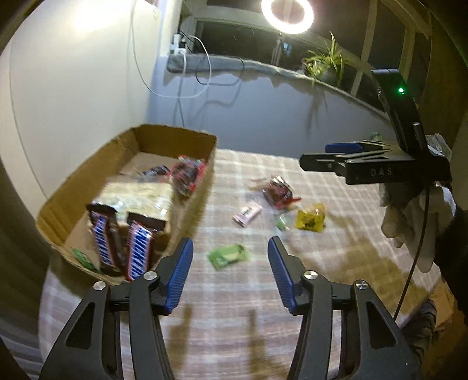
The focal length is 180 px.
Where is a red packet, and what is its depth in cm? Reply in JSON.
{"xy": [187, 175], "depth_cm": 23.2}
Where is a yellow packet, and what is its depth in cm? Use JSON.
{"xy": [309, 218], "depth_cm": 25.0}
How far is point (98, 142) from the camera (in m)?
0.285
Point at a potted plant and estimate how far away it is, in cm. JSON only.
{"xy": [327, 64], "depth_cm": 55.2}
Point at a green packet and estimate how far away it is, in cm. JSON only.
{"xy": [228, 256], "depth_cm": 19.9}
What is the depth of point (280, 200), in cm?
26.0
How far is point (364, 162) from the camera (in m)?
0.111
